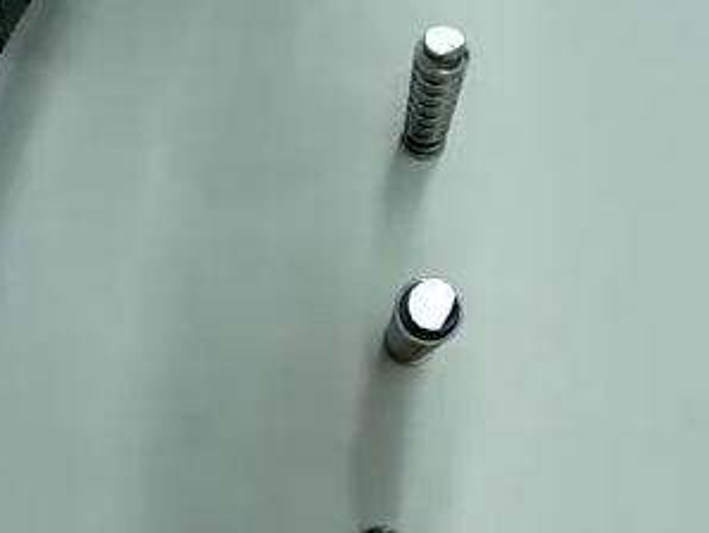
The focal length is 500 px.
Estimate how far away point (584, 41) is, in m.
0.189
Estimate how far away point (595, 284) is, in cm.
17.3
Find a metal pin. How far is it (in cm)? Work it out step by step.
Location: (427, 312)
Opposite edges: (393, 307), (451, 336)
Size in the image = √((451 - 393)² + (336 - 307)²) = 65 px
True size ≈ 1.5 cm
Distance from the camera = focal length · true size / size in the image = 500 · 1.5 / 65 = 11.5 cm
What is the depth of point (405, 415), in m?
0.165
